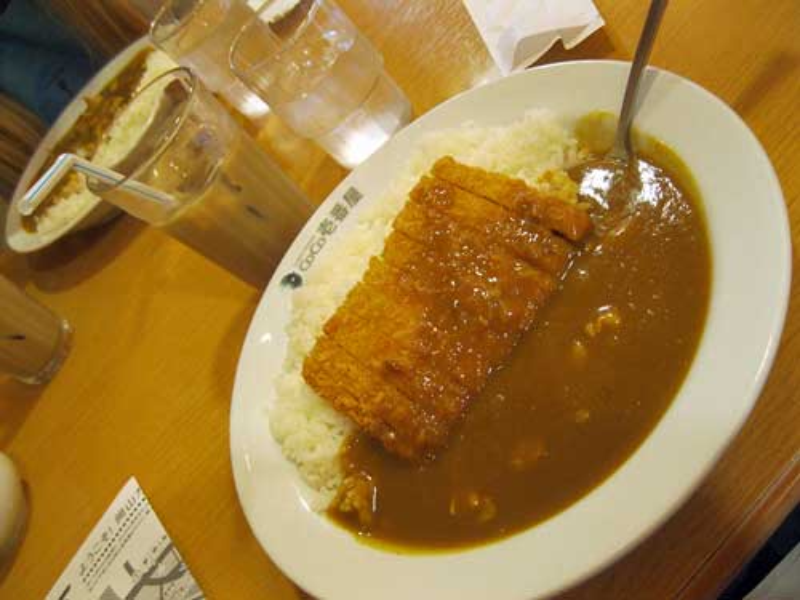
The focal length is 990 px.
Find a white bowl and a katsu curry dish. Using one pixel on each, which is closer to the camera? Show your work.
White bowl: at (44, 152), depth: about 69.2 cm
Katsu curry dish: at (492, 333), depth: about 45.1 cm
Comparison: 45.1 < 69.2
Closer: katsu curry dish
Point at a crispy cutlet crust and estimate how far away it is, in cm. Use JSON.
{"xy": [440, 306], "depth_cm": 46.6}
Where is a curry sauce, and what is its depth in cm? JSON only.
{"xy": [559, 384], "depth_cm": 43.4}
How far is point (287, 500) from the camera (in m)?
0.461
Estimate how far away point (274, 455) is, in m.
0.481
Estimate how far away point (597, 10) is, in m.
0.511
